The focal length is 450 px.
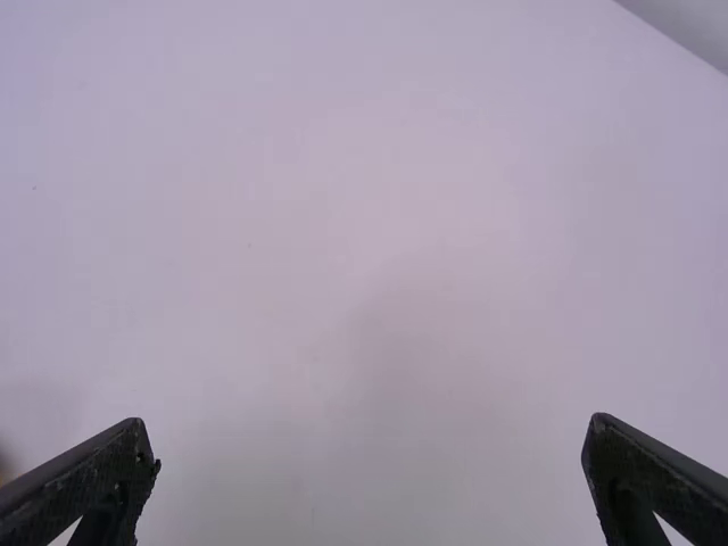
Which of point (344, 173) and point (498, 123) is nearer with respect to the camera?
point (344, 173)

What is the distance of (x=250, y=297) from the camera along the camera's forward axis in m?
0.187

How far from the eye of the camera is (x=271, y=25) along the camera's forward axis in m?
0.241

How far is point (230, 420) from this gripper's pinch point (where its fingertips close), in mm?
92

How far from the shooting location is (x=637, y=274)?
0.227m

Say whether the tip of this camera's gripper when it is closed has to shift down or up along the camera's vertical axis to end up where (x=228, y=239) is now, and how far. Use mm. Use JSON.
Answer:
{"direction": "up", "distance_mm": 52}

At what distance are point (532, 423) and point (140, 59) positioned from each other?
0.251 metres

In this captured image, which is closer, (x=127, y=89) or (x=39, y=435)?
(x=39, y=435)

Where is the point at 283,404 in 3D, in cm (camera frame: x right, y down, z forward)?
(-3.2, 4.9, 17.4)

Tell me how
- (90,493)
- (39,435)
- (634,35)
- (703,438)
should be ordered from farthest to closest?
(634,35), (703,438), (39,435), (90,493)

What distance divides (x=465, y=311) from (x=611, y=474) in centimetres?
12.0

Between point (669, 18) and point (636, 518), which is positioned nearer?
point (636, 518)

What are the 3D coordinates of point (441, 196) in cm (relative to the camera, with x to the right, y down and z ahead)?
(3.8, -4.1, 22.2)

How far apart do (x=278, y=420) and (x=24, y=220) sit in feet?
0.434

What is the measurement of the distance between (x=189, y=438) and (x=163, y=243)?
80mm

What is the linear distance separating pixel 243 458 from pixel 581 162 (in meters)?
0.227

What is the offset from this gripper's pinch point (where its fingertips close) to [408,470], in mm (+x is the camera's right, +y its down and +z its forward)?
(16, 40, 79)

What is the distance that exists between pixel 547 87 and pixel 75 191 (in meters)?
0.256

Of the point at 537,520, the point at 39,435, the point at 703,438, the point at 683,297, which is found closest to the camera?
the point at 39,435

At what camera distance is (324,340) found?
0.610ft

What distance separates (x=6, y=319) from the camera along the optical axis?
167mm

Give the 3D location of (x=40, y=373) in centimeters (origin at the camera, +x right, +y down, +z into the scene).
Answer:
(-12.0, 3.5, 16.2)

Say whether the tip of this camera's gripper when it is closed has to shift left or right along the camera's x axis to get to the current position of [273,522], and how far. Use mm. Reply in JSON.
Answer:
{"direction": "left", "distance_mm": 34}

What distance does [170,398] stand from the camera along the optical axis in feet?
0.549

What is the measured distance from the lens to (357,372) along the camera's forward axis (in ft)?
0.603

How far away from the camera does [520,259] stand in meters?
0.217

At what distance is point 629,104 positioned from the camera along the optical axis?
27.2 cm
